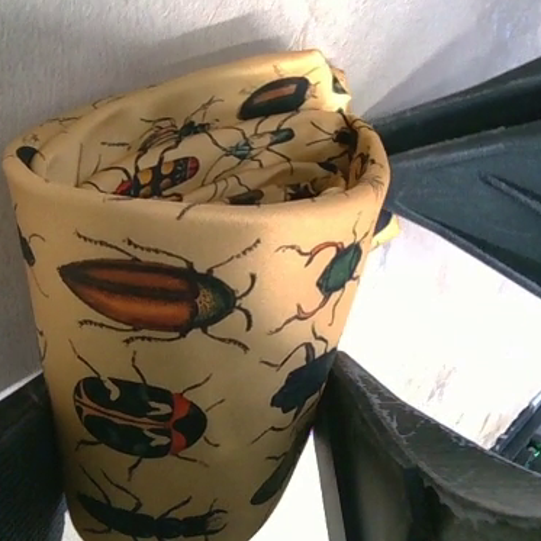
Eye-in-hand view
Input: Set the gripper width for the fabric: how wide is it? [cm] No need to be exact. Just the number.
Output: 6
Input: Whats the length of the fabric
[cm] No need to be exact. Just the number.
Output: 10
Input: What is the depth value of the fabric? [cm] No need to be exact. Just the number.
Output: 14
